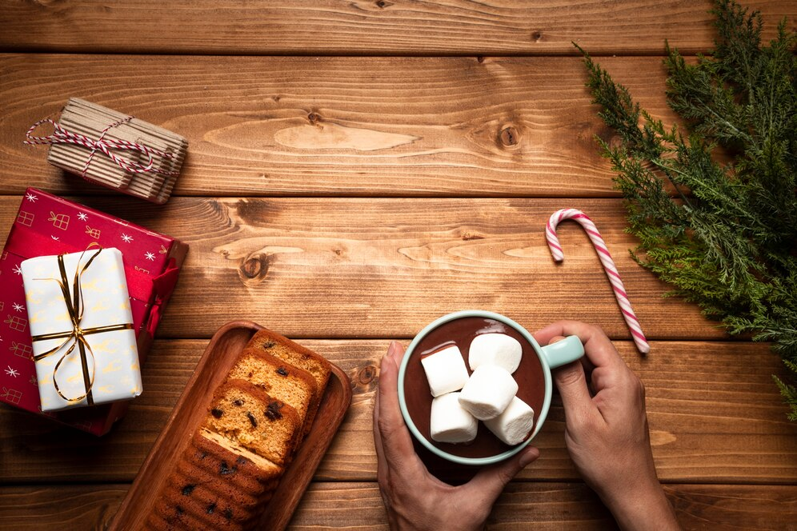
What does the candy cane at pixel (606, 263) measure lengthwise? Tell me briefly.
0.134 metres end to end.

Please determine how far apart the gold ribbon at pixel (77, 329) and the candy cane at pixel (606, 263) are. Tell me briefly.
Around 0.401 metres, point to point.

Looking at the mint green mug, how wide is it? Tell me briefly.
The mint green mug: about 0.105 metres.

